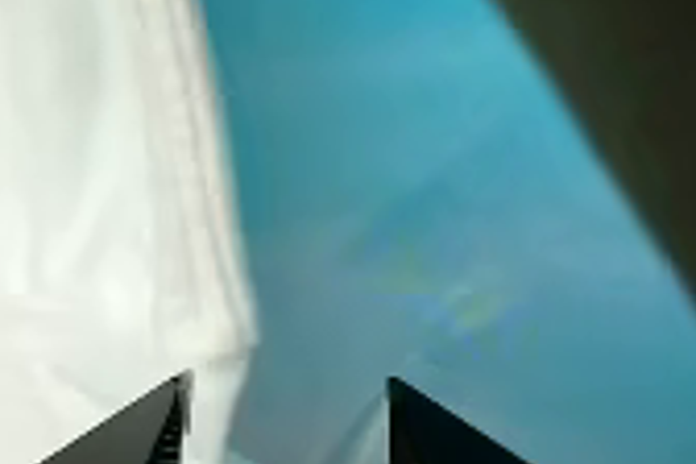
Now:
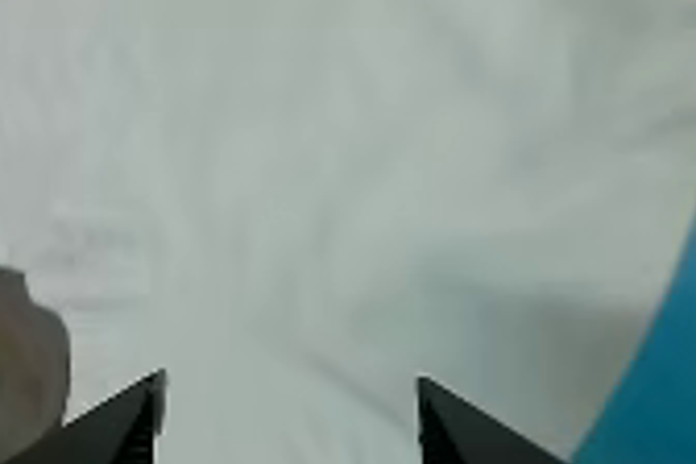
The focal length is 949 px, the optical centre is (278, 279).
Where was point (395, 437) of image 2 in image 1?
[12, 244]
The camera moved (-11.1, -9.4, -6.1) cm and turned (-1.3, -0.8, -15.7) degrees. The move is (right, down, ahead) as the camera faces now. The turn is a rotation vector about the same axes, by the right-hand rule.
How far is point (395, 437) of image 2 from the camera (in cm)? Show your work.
Match in image 1: (12, 244)
Lens distortion: small
With the camera's turn undone = (12, 244) rotated by (1.3, 0.8, 15.7) degrees = (48, 154)
Shift in x = 48 - 395 = -347 px
Pixels from centre = 48 - 278 = -230 px
Depth = (focal length * move right - pixels from centre * move ahead) / shift = (949 * (-11.1) - (-230) * (-6.1)) / (-347) = (-10533.9 - 1403) / (-347) = -11936.9 / (-347) = 34.4 cm
